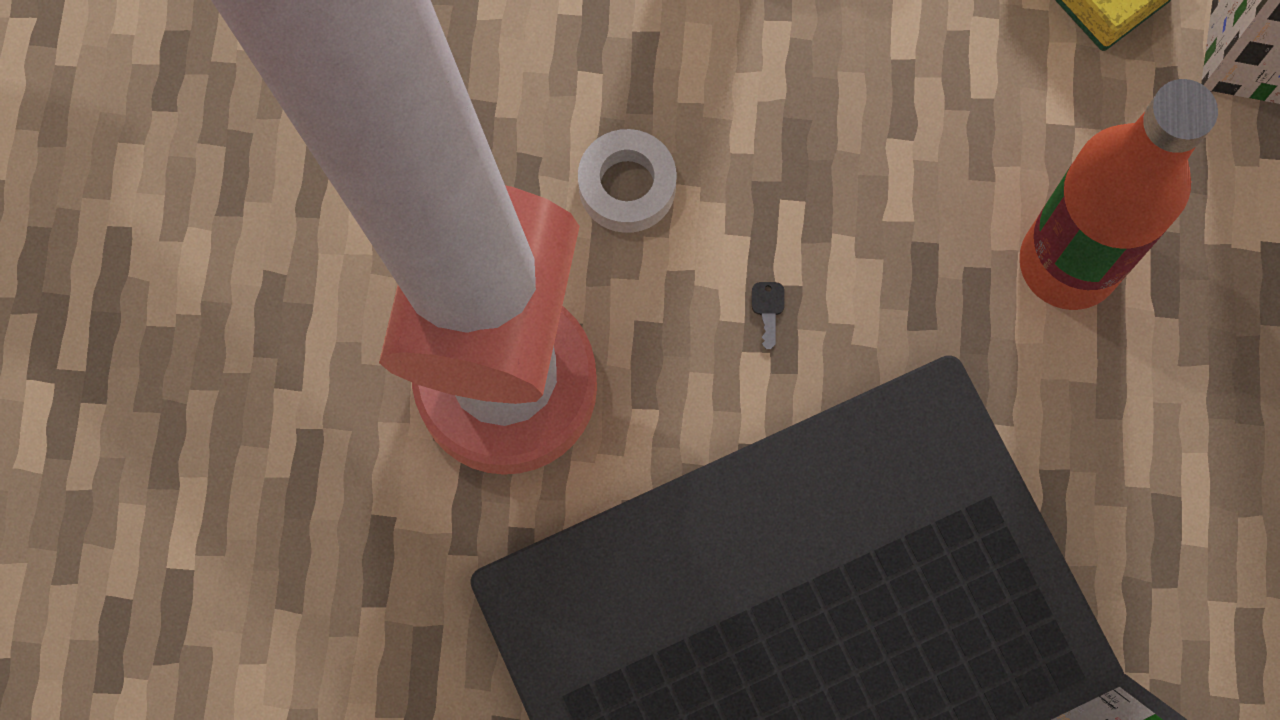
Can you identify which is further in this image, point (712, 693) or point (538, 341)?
point (712, 693)

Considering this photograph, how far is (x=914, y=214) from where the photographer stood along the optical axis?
3.519 ft

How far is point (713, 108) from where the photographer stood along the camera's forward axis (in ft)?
3.57

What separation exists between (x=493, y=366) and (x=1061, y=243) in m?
0.34

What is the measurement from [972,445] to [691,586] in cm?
17.8

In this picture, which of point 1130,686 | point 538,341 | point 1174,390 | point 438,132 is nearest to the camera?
point 438,132

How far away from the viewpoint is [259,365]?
104.9 centimetres

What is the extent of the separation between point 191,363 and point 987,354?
0.46 m

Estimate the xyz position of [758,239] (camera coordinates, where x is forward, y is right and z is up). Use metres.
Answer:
(1.069, 0.070, 0.071)

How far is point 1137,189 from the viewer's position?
897 mm

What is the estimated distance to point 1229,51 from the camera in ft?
3.41

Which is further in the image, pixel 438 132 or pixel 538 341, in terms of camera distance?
pixel 538 341

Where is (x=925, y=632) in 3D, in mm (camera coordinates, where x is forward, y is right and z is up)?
(998, 157, -150)

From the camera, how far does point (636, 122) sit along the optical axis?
3.566 feet

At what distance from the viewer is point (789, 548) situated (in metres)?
1.01

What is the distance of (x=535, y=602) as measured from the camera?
1003 mm

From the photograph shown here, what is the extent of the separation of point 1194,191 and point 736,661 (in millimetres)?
391

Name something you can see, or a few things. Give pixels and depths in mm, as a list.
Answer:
- bottle (1117, 199): 908 mm
